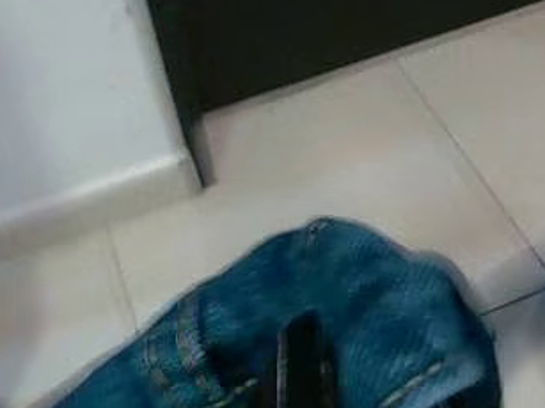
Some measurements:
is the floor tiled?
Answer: yes, light tiles
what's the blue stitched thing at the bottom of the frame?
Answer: a denim garment
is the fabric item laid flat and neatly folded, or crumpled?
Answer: crumpled
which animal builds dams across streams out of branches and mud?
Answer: Beavers build dams out of branches and mud.
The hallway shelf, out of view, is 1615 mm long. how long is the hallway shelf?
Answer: 1615 mm
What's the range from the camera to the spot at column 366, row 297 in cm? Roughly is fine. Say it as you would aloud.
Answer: ten centimetres
